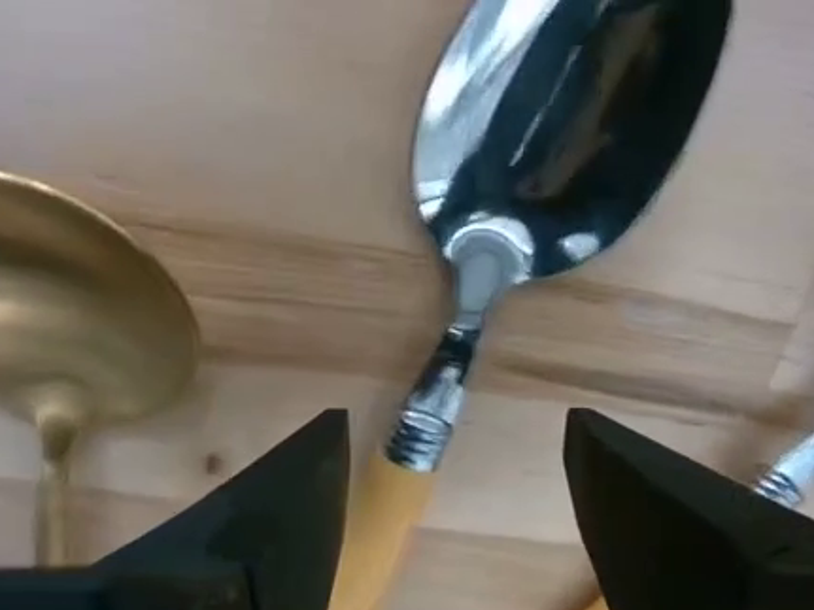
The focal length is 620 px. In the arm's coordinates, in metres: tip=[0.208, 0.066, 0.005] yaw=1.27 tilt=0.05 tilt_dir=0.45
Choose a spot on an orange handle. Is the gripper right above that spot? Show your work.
Orange handle: at (390, 499)
Where the gripper would land: (468, 412)
Error right in the image ~ -0.015 m
Error up in the image ~ -0.018 m
Image right, in the arm's axes = (cos(yaw), sin(yaw)) = (cos(1.27), sin(1.27)) = (0.296, 0.955)
Image up, in the arm's axes = (-sin(yaw), cos(yaw)) = (-0.955, 0.296)
Move = error right * image right + error up * image up = -0.015 * (0.296, 0.955) + (-0.018) * (-0.955, 0.296) = (0.013, -0.020) m
Goal = tip + move = (0.208, 0.066) + (0.013, -0.020) = (0.221, 0.046) m
Length of the move = sqrt(0.013**2 + (-0.020)**2) = 0.024 m
Lined up (within 0.02 m)? 0.024 >= 0.02, so no
